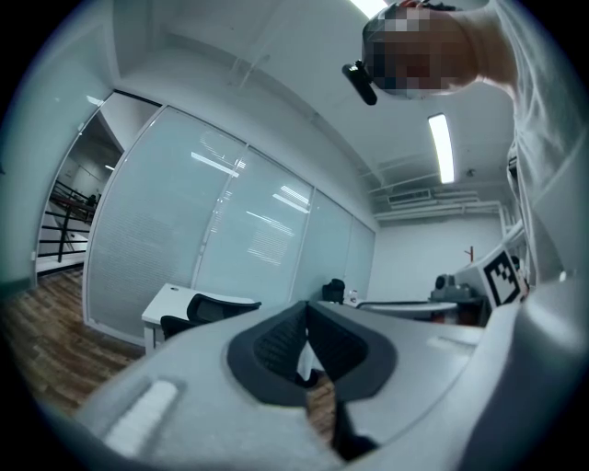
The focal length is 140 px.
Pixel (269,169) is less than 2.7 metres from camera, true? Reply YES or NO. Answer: YES
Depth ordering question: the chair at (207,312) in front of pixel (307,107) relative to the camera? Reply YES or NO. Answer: YES
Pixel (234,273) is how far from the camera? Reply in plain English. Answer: I'd estimate 1.41 metres.
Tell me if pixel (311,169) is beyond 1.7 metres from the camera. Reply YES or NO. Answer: YES
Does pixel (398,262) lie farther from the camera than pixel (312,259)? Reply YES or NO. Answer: YES
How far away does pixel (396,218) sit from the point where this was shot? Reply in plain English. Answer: It's 3.08 metres away.
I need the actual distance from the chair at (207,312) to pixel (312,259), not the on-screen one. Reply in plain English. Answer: I get 1.74 metres.
